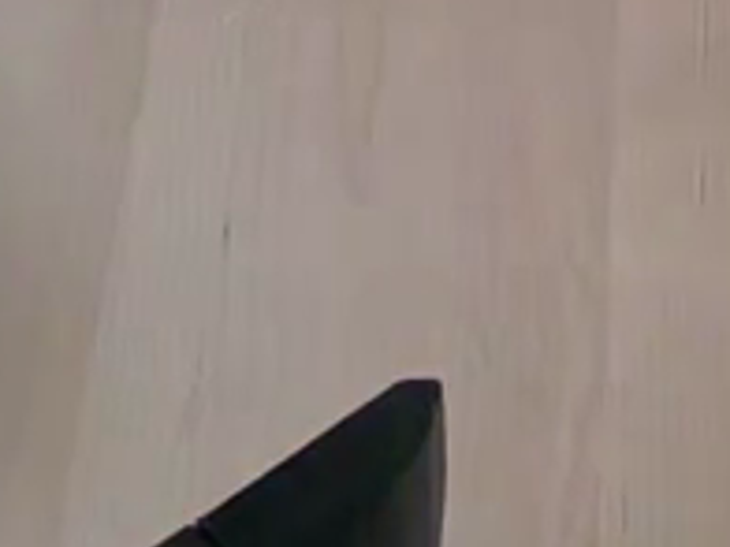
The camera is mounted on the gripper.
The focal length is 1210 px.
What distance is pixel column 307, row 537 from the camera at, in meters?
approximately 0.076 meters

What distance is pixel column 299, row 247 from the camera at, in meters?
approximately 0.230 meters

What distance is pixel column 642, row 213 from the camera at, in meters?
approximately 0.225 meters

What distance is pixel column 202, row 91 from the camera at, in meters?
approximately 0.243 meters

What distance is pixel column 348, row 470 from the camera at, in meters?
approximately 0.087 meters

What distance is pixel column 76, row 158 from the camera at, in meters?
approximately 0.241 meters

